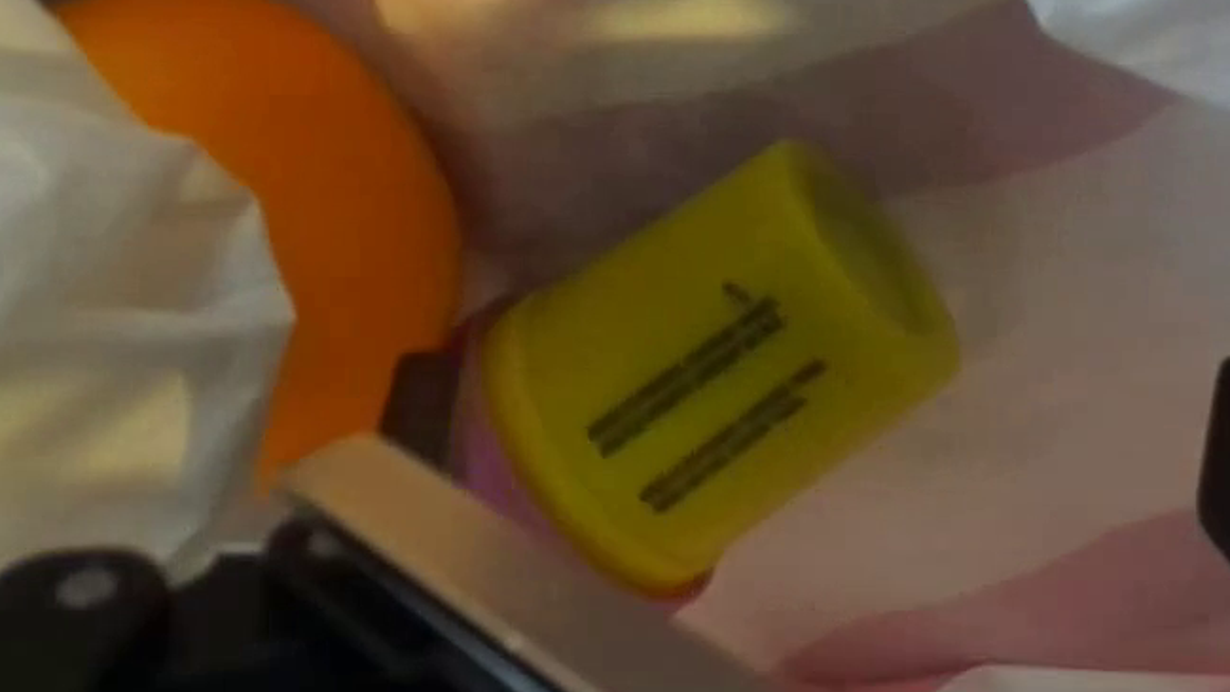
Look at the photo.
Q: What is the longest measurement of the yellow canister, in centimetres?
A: 6.1 cm.
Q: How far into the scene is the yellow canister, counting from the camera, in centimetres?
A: 17.4 cm.
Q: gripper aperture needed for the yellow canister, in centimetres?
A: 3.9 cm.
